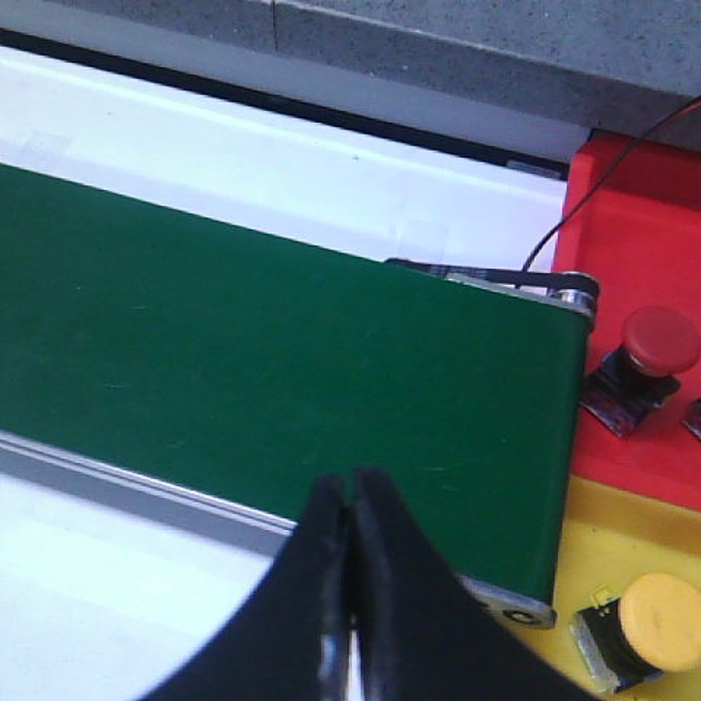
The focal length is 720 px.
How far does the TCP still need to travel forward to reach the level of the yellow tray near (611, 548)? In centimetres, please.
21 cm
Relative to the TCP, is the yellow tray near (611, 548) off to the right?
Yes
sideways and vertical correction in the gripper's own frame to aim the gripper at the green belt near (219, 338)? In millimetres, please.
Left 66 mm / down 56 mm
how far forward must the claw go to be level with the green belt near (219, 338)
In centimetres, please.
23 cm
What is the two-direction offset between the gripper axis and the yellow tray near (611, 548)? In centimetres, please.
Right 13 cm / down 16 cm
